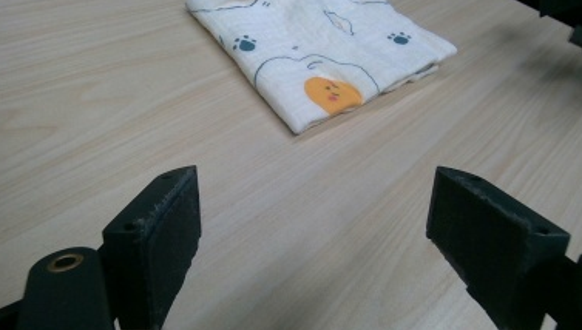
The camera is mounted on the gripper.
the point at (466, 90) camera depth (centimeters)	24.9
the point at (414, 73) camera depth (centimeters)	22.6
the point at (193, 102) camera depth (centimeters)	19.2
the point at (550, 62) camera depth (centimeters)	29.8
the point at (450, 131) camera depth (centimeters)	21.6
the point at (111, 198) camera depth (centimeters)	14.8
viewer distance to the point at (450, 87) (centimeters)	24.8
the point at (193, 102) → the point at (450, 131) length (centimeters)	16.0
